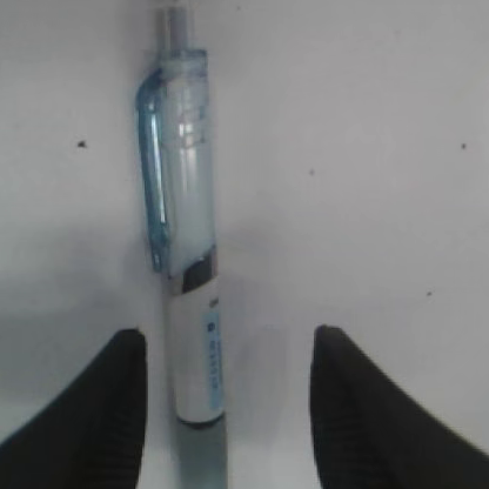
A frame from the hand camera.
Question: aim check on the pen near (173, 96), tolerance 4 cm
Return a boolean.
Answer: false

Question: Would moving the gripper 0.8 cm in its pointing direction leave it still before the pen? Return a boolean.
Answer: true

